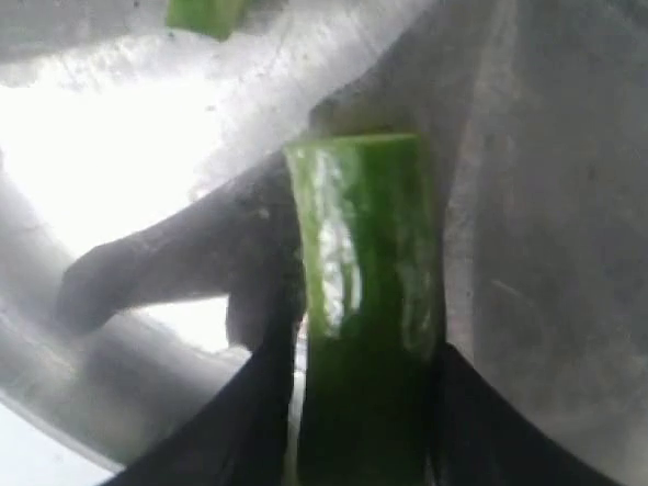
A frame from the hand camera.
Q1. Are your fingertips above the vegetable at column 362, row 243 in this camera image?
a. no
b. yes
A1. a

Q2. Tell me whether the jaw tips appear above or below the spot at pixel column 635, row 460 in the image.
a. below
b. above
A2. b

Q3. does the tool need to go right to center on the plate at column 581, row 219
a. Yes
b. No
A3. a

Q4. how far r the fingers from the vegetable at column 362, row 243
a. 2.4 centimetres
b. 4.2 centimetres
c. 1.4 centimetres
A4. b

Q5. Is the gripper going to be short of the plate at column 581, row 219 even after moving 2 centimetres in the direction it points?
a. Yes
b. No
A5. b

